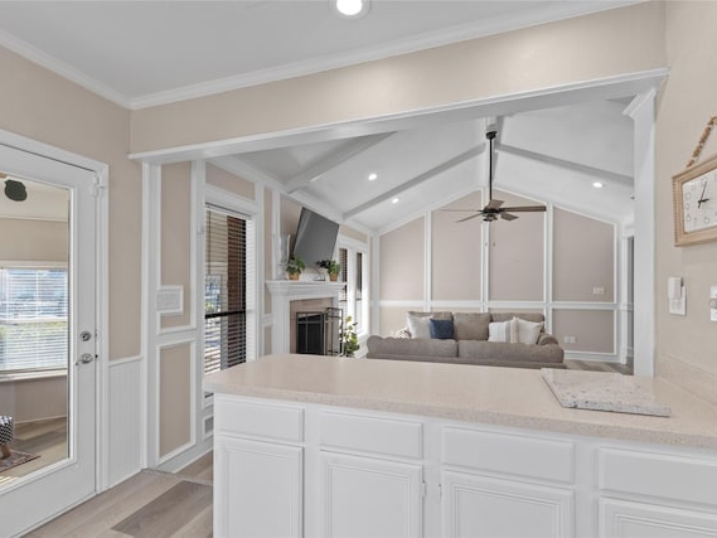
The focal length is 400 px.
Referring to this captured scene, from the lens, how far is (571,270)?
7.38 meters

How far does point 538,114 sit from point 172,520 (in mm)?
4640

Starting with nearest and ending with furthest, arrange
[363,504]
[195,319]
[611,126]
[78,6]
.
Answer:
[363,504]
[78,6]
[195,319]
[611,126]

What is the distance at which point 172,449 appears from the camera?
292 centimetres

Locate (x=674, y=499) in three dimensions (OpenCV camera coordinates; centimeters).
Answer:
(91, 66, 115)

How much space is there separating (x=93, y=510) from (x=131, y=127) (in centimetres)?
232

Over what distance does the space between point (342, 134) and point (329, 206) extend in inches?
145

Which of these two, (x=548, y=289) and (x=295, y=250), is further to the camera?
(x=548, y=289)

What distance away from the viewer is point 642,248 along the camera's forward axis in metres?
1.79

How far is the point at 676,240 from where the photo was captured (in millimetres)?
1504

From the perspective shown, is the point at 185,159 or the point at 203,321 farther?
the point at 203,321

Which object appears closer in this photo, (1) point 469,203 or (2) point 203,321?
(2) point 203,321

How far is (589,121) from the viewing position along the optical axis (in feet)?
13.3

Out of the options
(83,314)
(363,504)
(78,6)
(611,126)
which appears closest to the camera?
(363,504)

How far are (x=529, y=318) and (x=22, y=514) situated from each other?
6289mm

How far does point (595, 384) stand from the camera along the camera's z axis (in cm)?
153

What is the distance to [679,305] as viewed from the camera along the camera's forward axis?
1.53m

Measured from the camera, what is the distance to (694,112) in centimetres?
143

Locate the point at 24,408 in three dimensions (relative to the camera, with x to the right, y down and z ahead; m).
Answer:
(-1.74, 0.73, 2.07)

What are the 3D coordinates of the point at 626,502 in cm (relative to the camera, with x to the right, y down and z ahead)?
(80, 69, 119)

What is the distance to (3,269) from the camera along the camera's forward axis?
1.97 meters

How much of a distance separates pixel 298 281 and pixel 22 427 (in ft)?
8.94

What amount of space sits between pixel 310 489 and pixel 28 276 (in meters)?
1.82
